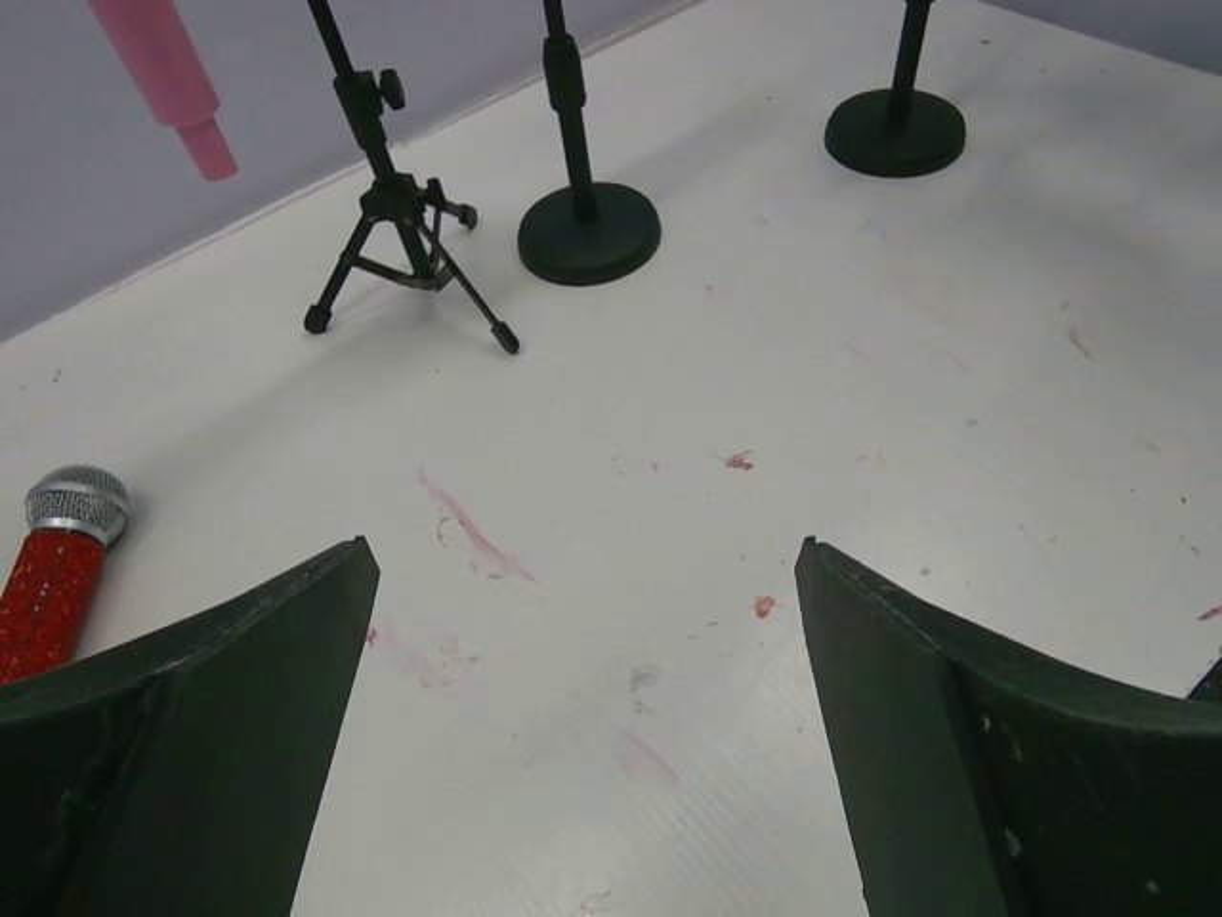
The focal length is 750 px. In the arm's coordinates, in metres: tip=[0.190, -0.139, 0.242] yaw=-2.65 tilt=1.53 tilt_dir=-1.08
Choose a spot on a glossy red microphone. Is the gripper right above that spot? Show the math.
Glossy red microphone: at (79, 505)
Going straight down, the gripper lands at: (660, 826)
Error right in the picture ≈ -0.322 m
Error up in the picture ≈ 0.167 m
Picture right, in the arm's axes = (cos(yaw), sin(yaw)) = (cos(-2.65), sin(-2.65)) = (-0.882, -0.472)
Picture up, in the arm's axes = (-sin(yaw), cos(yaw)) = (0.472, -0.882)
Move = error right × picture right + error up × picture up = -0.322 × (-0.882, -0.472) + 0.167 × (0.472, -0.882) = (0.363, 0.005) m
Target = tip + move = (0.190, -0.139) + (0.363, 0.005) = (0.553, -0.134) m
Length of the move = √(0.363² + 0.005²) = 0.363 m
Lined up (within 0.02 m)? 0.363 ≥ 0.02, so no
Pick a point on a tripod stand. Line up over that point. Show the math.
Tripod stand: at (396, 201)
Going straight down, the gripper lands at: (660, 826)
Error right in the picture ≈ -0.149 m
Error up in the picture ≈ 0.352 m
Picture right, in the arm's axes = (cos(yaw), sin(yaw)) = (cos(-2.65), sin(-2.65)) = (-0.882, -0.472)
Picture up, in the arm's axes = (-sin(yaw), cos(yaw)) = (0.472, -0.882)
Move = error right × picture right + error up × picture up = -0.149 × (-0.882, -0.472) + 0.352 × (0.472, -0.882) = (0.298, -0.240) m
Target = tip + move = (0.190, -0.139) + (0.298, -0.240) = (0.488, -0.379) m
Length of the move = √(0.298² + (-0.240)²) = 0.383 m
Already lined up (within 0.02 m)? 0.383 ≥ 0.02, so no
